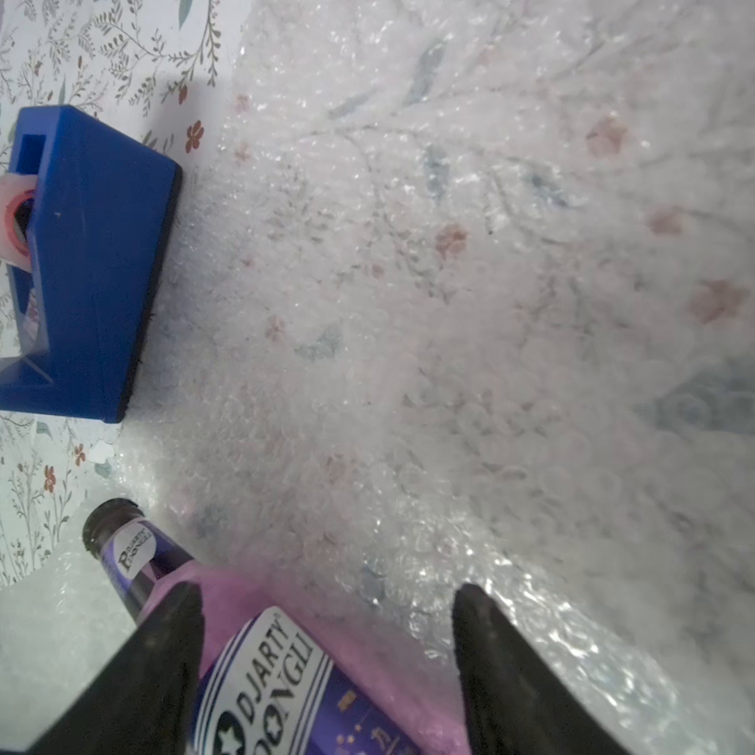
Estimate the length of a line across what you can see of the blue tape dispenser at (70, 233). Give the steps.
Actual size: about 14.5 cm
Endpoints: (26, 413), (98, 120)
Apparent size = sqrt((98 - 26)^2 + (413 - 120)^2) = 302 px
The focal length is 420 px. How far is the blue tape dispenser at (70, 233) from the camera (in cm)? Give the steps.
Distance = focal length * actual size / apparent size = 420 * 14.5 / 302 = 20.2 cm
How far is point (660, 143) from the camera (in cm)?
12.4
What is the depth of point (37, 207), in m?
0.202
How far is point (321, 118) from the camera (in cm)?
19.6
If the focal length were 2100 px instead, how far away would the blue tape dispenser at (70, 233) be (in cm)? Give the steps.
Distance = focal length * actual size / apparent size = 2100 * 14.5 / 302 = 100.8 cm
